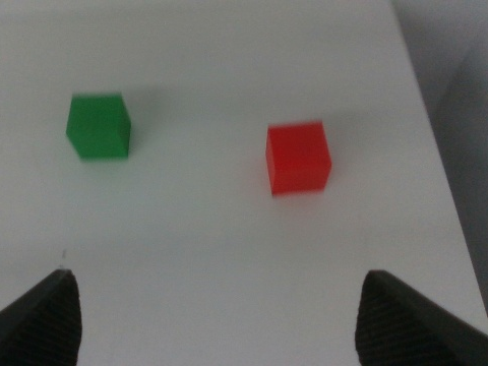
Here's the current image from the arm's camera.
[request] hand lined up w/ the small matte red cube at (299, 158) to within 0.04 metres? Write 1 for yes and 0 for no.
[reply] 0
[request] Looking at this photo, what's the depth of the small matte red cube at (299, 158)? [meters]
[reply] about 0.407 metres
